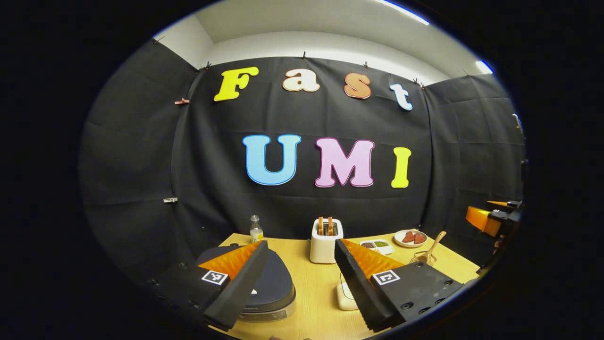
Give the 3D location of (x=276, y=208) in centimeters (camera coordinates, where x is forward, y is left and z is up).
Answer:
(85.0, 15.1, -23.5)

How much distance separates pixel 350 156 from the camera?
87.0 cm

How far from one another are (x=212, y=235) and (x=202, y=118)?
893mm

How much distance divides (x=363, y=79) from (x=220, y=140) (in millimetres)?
1114

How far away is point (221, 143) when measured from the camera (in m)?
0.815

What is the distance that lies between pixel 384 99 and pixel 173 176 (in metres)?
1.600

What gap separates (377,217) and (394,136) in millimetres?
648

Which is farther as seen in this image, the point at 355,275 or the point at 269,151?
the point at 269,151

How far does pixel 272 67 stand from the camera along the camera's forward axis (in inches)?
32.27

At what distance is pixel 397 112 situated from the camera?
884 mm

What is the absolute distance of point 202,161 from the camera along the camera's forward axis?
79.3cm

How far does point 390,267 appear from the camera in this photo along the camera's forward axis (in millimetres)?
70

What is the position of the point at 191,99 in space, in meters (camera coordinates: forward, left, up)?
(0.766, 0.827, 0.620)

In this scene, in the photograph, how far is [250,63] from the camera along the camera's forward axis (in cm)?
80.3

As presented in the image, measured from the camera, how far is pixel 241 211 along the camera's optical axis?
2.715 feet

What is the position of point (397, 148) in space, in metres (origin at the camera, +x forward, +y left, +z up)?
(0.891, -0.663, 0.194)

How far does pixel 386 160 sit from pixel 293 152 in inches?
23.86

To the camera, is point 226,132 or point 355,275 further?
point 226,132

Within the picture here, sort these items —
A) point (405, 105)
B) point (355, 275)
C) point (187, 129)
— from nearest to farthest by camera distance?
point (355, 275), point (187, 129), point (405, 105)

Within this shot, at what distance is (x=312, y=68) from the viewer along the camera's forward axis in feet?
2.759

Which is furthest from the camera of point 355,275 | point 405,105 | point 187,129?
point 405,105

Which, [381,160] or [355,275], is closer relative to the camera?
[355,275]

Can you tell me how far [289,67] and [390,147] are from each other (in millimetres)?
957
